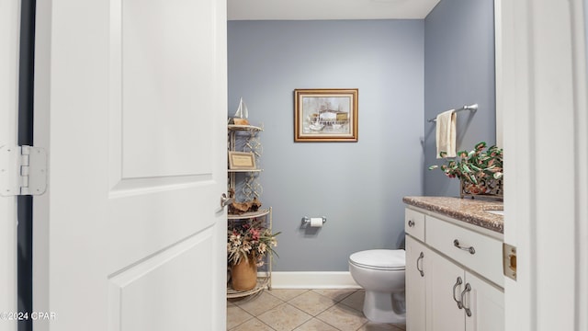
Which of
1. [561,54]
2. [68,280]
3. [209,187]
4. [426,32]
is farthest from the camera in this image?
[426,32]

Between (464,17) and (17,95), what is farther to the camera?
(464,17)

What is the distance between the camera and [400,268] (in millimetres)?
1731

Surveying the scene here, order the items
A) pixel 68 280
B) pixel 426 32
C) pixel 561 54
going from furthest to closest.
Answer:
1. pixel 426 32
2. pixel 68 280
3. pixel 561 54

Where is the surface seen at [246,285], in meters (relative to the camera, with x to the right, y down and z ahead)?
(-0.37, 0.95, 2.10)

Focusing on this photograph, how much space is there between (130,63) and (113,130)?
17cm

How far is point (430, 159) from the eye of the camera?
2.27m

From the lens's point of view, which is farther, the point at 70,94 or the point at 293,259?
the point at 293,259

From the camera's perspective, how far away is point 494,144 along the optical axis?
1.55 meters

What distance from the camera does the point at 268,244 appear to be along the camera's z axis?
2.21m

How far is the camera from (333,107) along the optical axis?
2.39 metres

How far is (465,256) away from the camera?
0.98 meters

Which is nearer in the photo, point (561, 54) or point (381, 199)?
point (561, 54)

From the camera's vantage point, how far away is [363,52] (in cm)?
238

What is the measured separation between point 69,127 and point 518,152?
2.47 ft

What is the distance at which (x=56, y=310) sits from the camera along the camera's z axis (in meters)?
0.45

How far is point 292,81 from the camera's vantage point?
2.40 meters

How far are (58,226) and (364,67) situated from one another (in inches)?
94.4

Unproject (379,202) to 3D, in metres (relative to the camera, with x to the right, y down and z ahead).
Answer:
(0.77, 0.33, 2.37)

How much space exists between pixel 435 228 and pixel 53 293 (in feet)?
4.26

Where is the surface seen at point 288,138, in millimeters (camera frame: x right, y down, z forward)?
(-46, -245, 2398)

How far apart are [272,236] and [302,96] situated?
126 centimetres

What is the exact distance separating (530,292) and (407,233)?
1.19 meters
